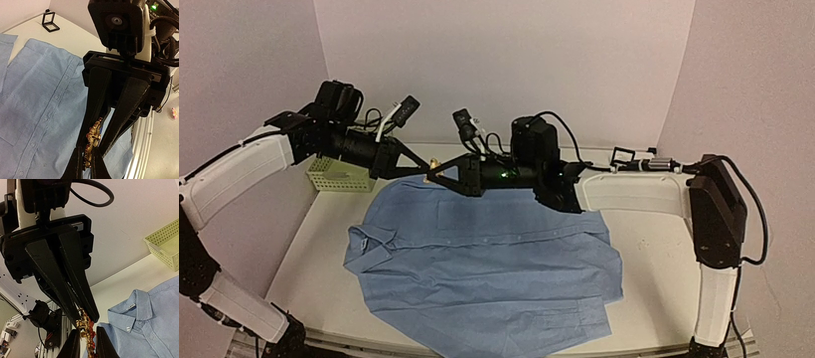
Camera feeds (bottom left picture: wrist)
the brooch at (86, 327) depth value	8 cm
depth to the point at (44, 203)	8 cm
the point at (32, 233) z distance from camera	11 cm
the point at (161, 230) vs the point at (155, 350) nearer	the point at (155, 350)
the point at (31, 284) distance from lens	60 cm
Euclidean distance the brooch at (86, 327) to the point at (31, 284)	60 cm
